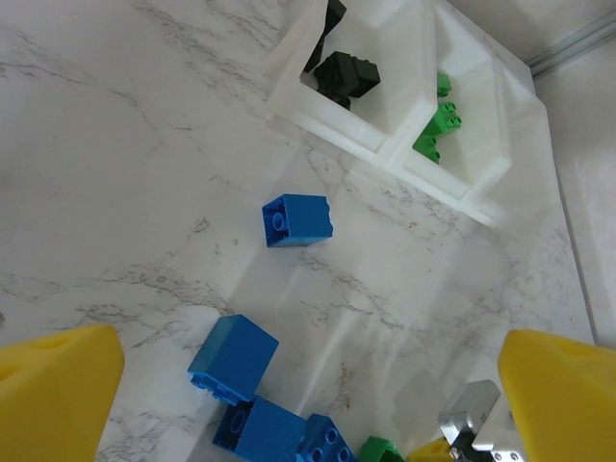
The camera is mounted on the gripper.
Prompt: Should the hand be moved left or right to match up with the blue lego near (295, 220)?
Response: left

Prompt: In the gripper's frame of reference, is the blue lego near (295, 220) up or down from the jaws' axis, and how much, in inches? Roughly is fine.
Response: 2 in down

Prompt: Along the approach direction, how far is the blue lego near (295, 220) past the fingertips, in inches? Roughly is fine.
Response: about 6 in

